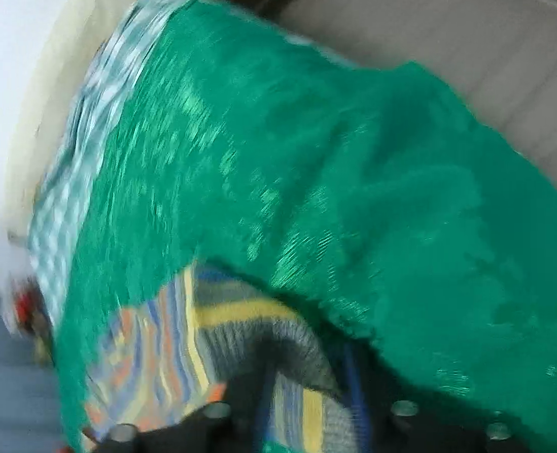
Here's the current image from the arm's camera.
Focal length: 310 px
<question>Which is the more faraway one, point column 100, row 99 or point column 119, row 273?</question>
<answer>Point column 100, row 99, it's more distant.</answer>
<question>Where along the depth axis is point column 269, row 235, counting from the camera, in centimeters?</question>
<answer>Around 14.9 centimeters.</answer>
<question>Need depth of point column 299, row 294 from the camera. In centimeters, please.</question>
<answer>13.3 centimeters, roughly.</answer>
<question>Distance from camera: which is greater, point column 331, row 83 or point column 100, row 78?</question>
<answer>The more distant is point column 100, row 78.</answer>
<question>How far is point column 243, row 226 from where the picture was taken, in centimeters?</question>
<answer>Somewhere near 16.6 centimeters.</answer>
